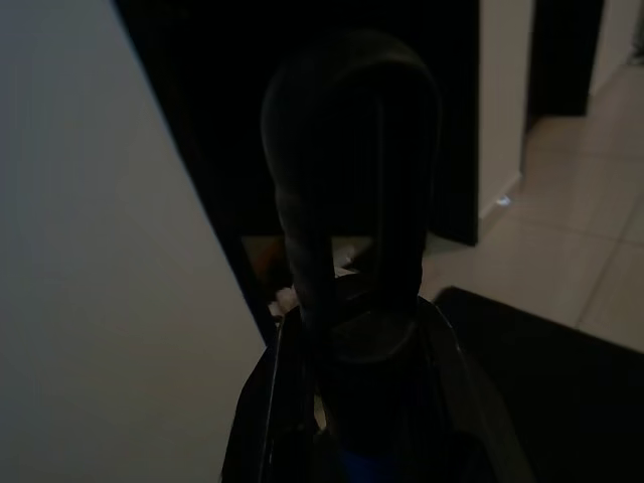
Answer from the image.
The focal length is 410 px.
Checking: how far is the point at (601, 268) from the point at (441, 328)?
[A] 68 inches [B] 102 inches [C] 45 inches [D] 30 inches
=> [C]
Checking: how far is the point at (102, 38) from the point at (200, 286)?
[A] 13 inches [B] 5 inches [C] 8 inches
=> [A]
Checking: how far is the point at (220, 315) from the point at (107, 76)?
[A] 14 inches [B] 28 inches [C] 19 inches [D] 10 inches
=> [A]
